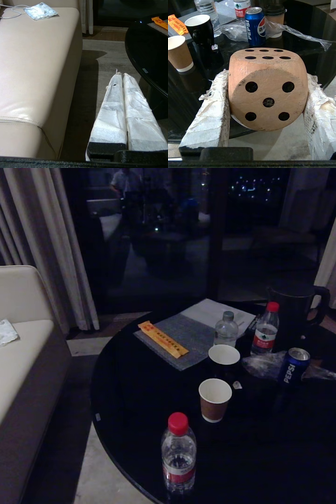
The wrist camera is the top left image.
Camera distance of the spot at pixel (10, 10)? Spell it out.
Ninety centimetres
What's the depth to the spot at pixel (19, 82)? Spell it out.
Forty-nine centimetres
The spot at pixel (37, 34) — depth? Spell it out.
Sixty-nine centimetres
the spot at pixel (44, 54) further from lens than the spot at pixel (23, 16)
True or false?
False
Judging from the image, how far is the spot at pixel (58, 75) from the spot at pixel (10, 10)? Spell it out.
Sixty-two centimetres
